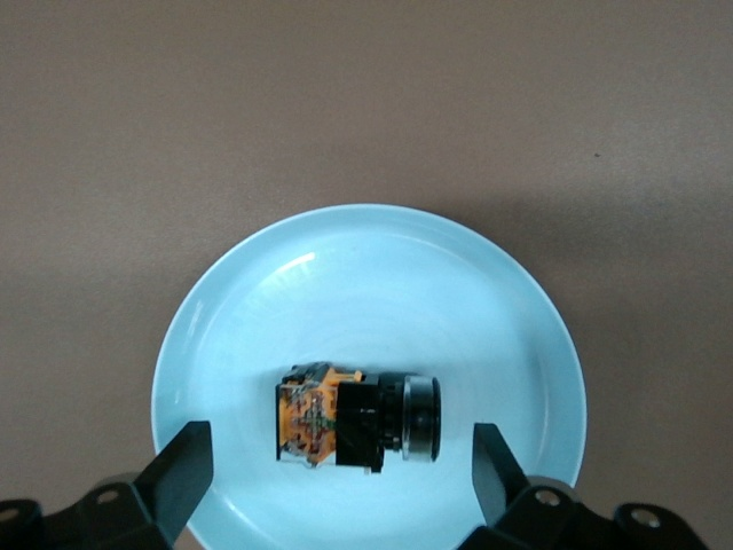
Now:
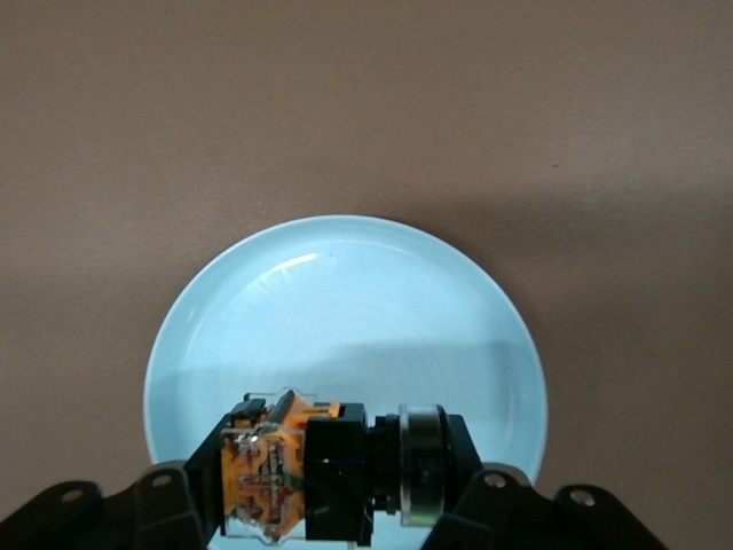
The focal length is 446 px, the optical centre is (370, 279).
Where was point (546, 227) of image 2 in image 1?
[585, 221]
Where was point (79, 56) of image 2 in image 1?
[87, 32]
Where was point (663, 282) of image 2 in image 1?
[710, 281]
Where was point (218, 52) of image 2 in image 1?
[235, 28]
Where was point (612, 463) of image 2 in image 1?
[650, 475]
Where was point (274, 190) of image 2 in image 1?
[293, 178]
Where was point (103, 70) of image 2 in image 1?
[112, 47]
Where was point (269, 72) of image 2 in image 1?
[290, 51]
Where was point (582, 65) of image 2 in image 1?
[628, 46]
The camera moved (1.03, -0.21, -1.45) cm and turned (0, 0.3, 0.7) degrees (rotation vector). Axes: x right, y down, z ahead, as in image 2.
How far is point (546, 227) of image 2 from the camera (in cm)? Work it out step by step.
Match in image 1: (585, 221)
Lens distortion: small
Without the rotation = (585, 221) rotated by (0, -0.3, -0.7) degrees = (581, 219)
Shift in x = 581 - 546 = 35 px
Pixels from centre = 581 - 370 = 211 px
Depth = (focal length * move right - pixels from centre * move ahead) / shift = (446 * 1.03 - 211 * (-1.45)) / 35 = (459.38 - (-305.95)) / 35 = 765.33 / 35 = 21.9 cm
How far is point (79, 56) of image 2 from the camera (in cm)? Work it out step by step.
Match in image 1: (87, 32)
Lens distortion: small
Without the rotation = (87, 32) rotated by (0, -0.3, -0.7) degrees = (81, 35)
Shift in y = 35 - 56 = -21 px
Pixels from centre = 35 - 279 = -244 px
Depth = (focal length * move down - pixels from centre * move ahead) / shift = (446 * (-0.21) - (-244) * (-1.45)) / (-21) = (-93.66 - 353.8) / (-21) = -447.46 / (-21) = 21.3 cm
